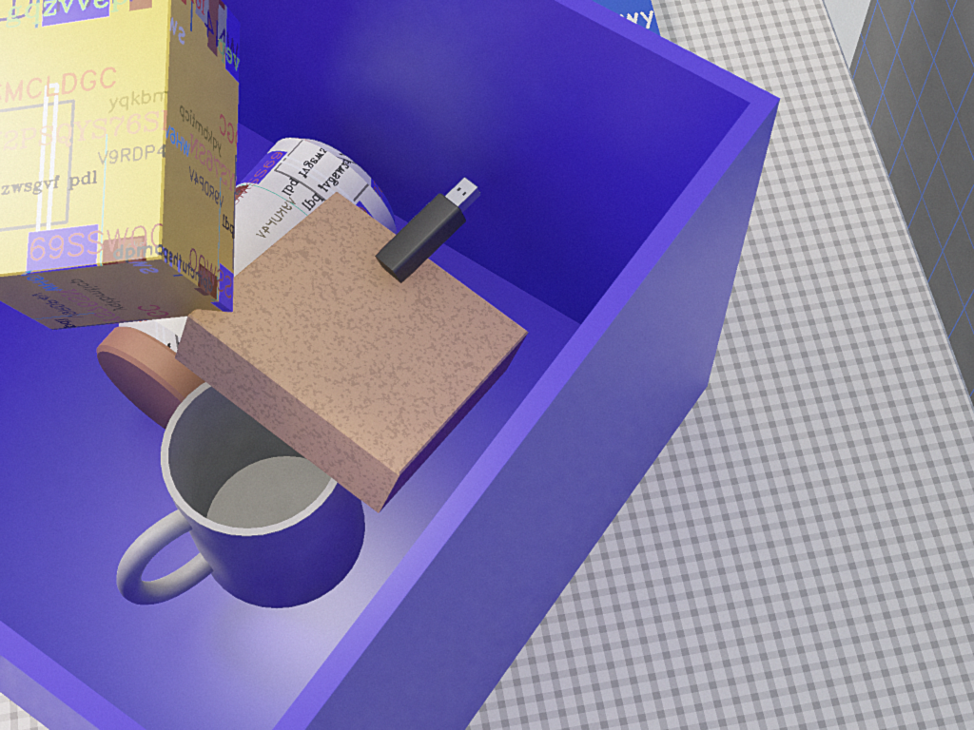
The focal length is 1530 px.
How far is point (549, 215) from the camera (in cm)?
67.3
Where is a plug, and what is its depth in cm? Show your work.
Position in the image: (427, 231)
Edges: (386, 271), (475, 185)
Span in the image = sqrt((475 - 386)^2 + (271 - 185)^2) = 124 px
Actual span: about 5.2 cm
Distance = focal length * actual span / span in the image = 1530 * 5.2 / 124 = 64.2 cm
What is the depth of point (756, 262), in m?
0.75
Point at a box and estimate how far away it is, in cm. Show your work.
Position in the image: (351, 351)
Edges: (247, 266), (457, 425)
Span in the image = sqrt((457 - 247)^2 + (425 - 266)^2) = 263 px
Actual span: about 10.5 cm
Distance = focal length * actual span / span in the image = 1530 * 10.5 / 263 = 61.1 cm
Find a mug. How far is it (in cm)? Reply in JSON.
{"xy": [244, 494], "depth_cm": 69.2}
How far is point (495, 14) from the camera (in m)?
0.58
